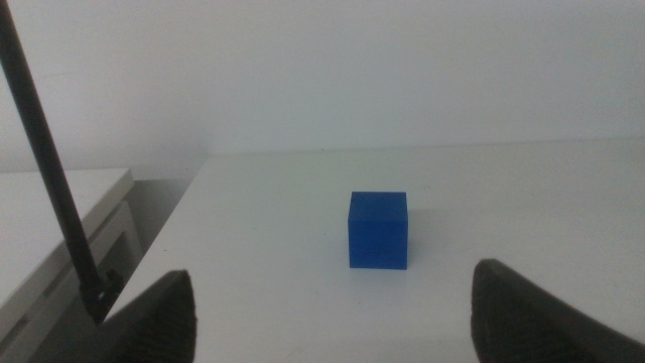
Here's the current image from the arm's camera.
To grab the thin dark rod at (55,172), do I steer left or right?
left

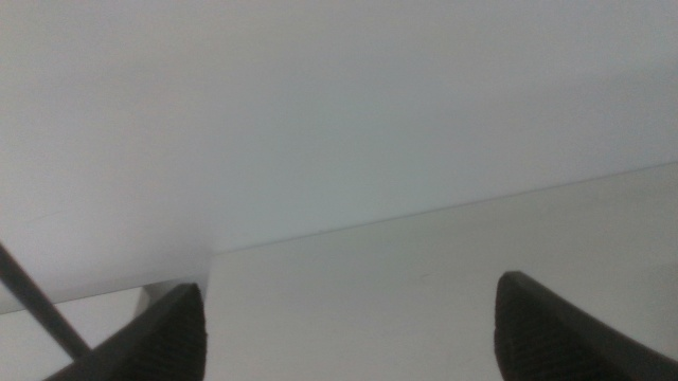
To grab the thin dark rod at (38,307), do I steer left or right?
left

